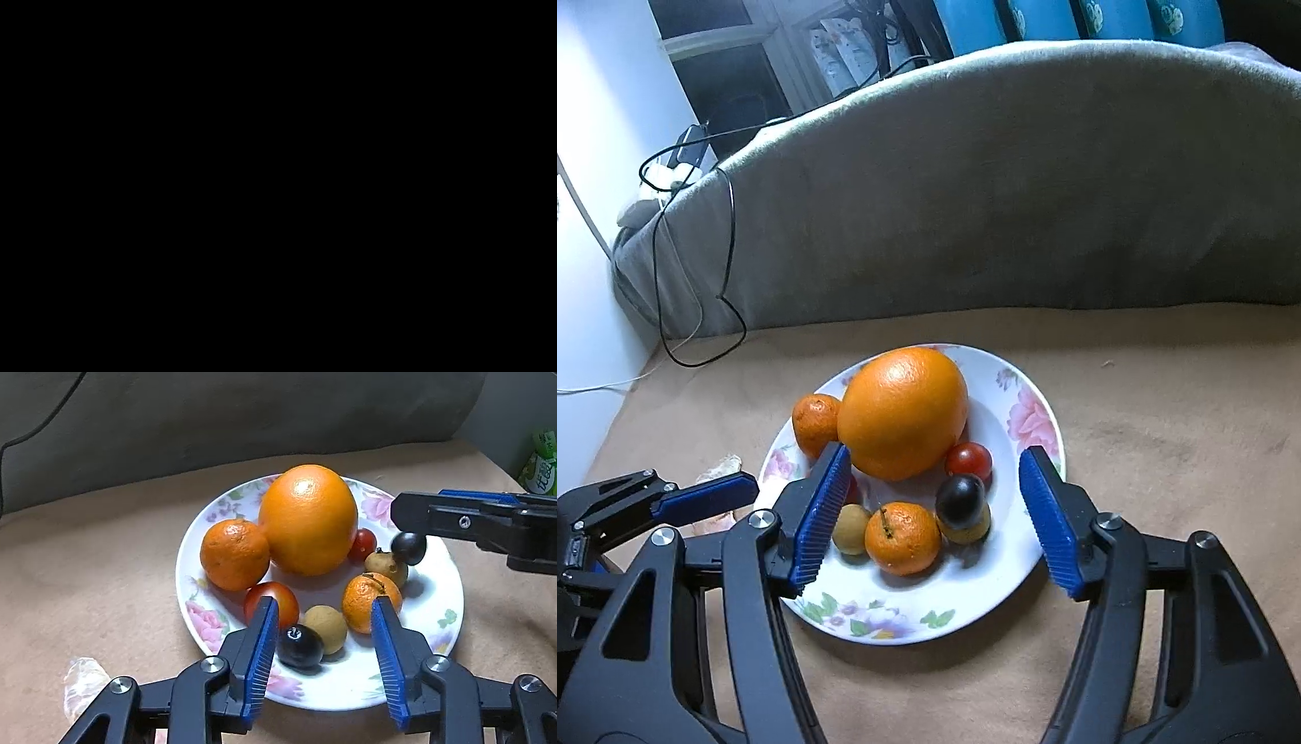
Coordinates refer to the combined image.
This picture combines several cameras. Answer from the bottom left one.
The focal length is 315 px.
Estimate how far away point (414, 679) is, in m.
0.073
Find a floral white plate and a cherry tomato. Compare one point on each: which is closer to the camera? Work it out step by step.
Floral white plate: pixel (438, 592), depth: about 19.3 cm
Cherry tomato: pixel (363, 544), depth: about 21.6 cm
Compare the depths: 19.3 < 21.6
Answer: floral white plate
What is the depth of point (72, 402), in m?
0.167
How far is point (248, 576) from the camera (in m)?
0.163
